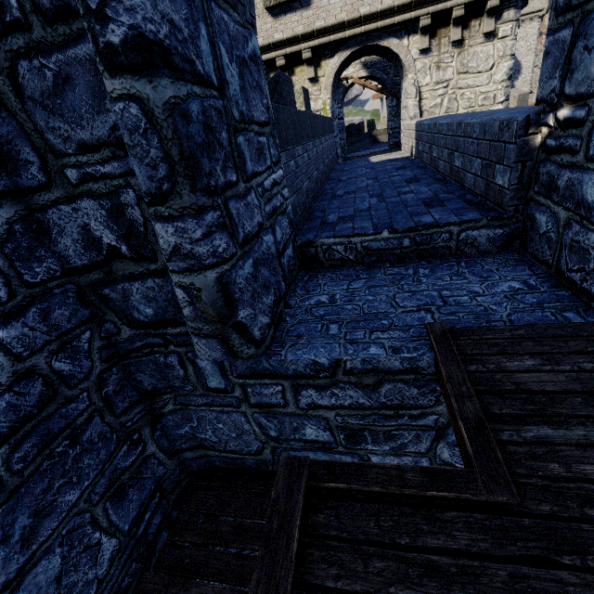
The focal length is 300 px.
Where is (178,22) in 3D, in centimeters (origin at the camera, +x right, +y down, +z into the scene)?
(-70, -162, 175)

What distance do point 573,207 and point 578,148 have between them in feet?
1.61

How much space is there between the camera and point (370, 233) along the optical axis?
3.92 metres

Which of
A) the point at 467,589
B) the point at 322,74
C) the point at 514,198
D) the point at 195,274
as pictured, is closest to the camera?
the point at 467,589

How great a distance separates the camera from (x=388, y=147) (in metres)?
20.4

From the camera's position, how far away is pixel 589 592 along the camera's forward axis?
114 centimetres

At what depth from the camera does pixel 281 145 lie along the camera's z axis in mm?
3961

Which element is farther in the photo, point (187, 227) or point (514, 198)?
point (514, 198)

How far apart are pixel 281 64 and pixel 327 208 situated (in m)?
8.93

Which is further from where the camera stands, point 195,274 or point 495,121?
point 495,121

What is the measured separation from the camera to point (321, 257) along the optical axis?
13.8 feet

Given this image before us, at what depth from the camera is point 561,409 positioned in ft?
5.90

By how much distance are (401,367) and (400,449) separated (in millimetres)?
1128

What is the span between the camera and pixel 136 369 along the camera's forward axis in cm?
307

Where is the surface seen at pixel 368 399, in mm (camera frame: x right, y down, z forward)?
(677, 965, 2795)

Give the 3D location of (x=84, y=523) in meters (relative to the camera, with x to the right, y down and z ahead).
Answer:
(-1.88, 2.01, 2.63)

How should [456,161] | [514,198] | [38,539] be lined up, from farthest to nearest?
[456,161] > [514,198] > [38,539]

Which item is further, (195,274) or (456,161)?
(456,161)

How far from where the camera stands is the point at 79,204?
91.2 inches

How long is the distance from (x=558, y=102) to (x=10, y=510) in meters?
5.60

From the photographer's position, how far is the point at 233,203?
230cm

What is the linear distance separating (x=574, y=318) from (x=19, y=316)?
14.6 ft

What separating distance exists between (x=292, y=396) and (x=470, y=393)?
5.22ft
